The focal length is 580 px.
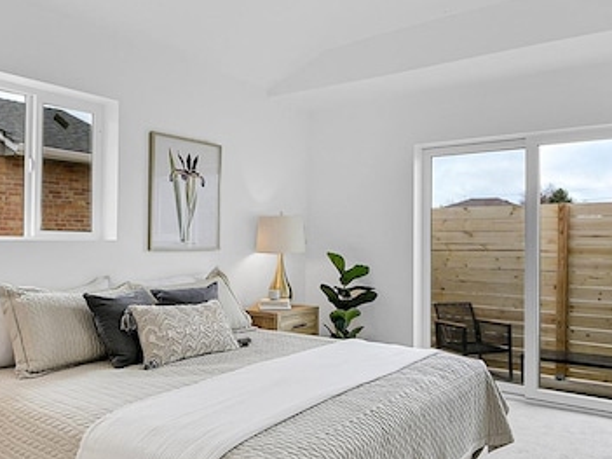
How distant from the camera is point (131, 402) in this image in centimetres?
209

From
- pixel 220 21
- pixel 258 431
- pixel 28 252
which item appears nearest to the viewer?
pixel 258 431

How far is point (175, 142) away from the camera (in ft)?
12.9

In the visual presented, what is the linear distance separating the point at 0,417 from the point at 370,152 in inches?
138

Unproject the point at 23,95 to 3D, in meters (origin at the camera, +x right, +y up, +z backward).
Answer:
(-1.60, 0.76, -3.22)

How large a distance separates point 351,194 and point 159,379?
116 inches

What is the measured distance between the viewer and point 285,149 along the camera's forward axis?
196 inches

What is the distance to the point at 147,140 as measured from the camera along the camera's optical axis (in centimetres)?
374

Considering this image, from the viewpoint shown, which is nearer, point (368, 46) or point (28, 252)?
point (28, 252)

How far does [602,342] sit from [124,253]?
332 centimetres

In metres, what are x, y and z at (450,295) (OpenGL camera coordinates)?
(1.17, -0.54, -4.68)

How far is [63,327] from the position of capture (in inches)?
106

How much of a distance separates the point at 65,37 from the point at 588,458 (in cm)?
373

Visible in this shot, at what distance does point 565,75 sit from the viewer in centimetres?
405

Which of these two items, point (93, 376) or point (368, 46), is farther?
point (368, 46)

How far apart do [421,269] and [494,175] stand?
0.95 m

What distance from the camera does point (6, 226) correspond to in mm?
4078

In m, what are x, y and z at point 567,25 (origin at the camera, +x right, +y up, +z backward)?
(1.53, 1.19, -3.43)

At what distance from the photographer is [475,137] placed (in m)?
4.42

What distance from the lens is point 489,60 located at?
3.80 m

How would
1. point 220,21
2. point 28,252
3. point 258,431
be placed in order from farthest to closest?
point 220,21
point 28,252
point 258,431

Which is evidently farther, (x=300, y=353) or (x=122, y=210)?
(x=122, y=210)

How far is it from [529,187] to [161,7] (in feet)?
9.26
